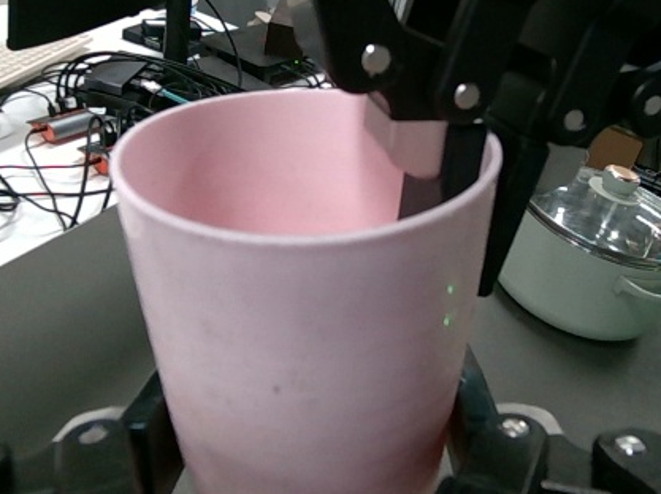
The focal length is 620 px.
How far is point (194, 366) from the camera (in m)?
0.092
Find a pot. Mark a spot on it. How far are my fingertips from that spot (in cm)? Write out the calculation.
Where the fingertips would meet: at (323, 397), depth ~ 16.4 cm
Pot: at (601, 252), depth ~ 70.3 cm
Forward = object depth - fingertip depth = 70.3 - 16.4 = 53.9 cm
Right of the fingertips ~ 28.5 cm
Down from the fingertips ~ 3.8 cm
Distance = sqrt(forward**2 + right**2 + down**2) = sqrt(53.9**2 + 28.5**2 + 3.8**2) = 61.1 cm
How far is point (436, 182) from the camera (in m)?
0.119
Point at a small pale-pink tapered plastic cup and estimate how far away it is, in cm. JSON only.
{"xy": [309, 315], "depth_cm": 8.1}
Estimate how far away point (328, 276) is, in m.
0.078
